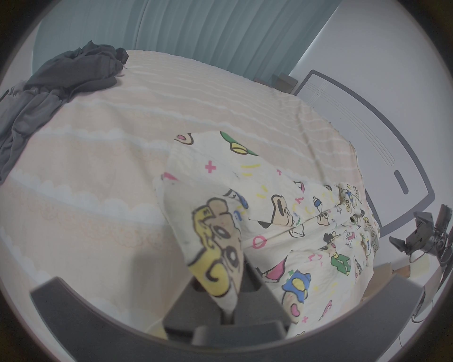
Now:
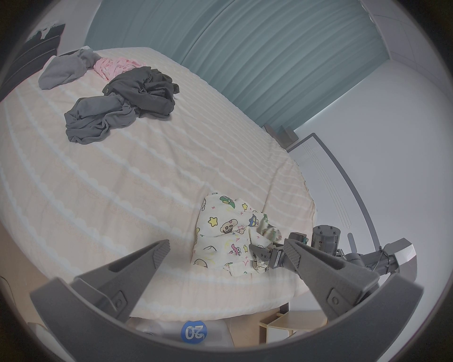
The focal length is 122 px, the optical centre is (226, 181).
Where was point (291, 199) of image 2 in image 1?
[331, 147]
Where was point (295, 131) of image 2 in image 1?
[290, 75]
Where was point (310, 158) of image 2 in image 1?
[321, 97]
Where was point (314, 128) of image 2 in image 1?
[311, 65]
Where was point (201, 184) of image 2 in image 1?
[203, 156]
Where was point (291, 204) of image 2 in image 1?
[333, 152]
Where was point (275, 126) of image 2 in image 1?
[266, 77]
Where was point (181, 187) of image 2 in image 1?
[149, 184]
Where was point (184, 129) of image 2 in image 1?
[144, 86]
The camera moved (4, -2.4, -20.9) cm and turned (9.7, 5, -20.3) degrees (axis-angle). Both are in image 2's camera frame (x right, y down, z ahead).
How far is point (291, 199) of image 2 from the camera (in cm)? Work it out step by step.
In image 1: (331, 147)
Lens distortion: too large to triangulate
Depth by eye ≈ 67.4 cm
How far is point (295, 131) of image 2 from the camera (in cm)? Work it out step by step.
In image 1: (290, 75)
Lens distortion: too large to triangulate
Depth by eye ≈ 152.8 cm
